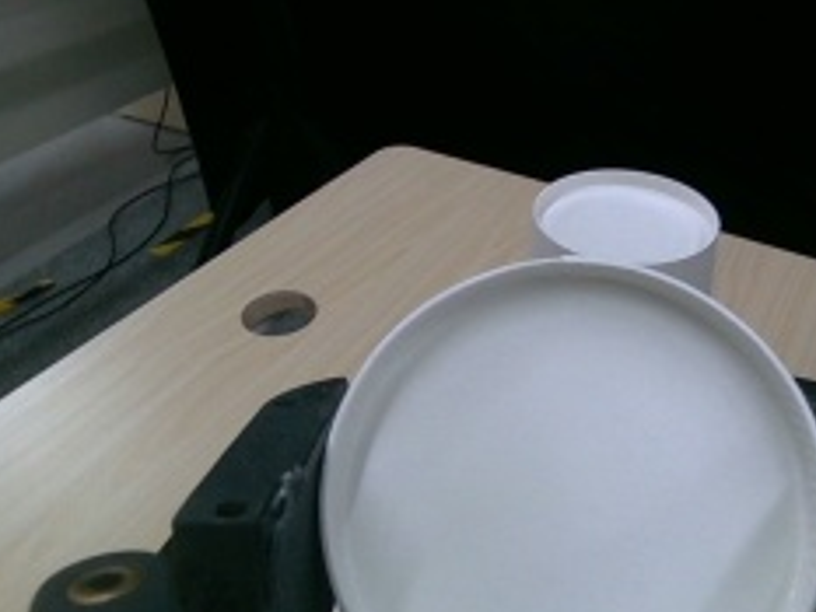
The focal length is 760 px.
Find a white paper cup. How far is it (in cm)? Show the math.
Pixel: (628, 218)
Endpoints: (537, 203), (716, 240)
Apparent size = √((716 - 537)² + (240 - 203)²) = 183 px
Physical size ≈ 5.3 cm
Distance = focal length · physical size / apparent size = 760 · 5.3 / 183 = 22.0 cm
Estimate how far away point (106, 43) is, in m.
1.54
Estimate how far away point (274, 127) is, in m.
1.37
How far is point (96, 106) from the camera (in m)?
1.57
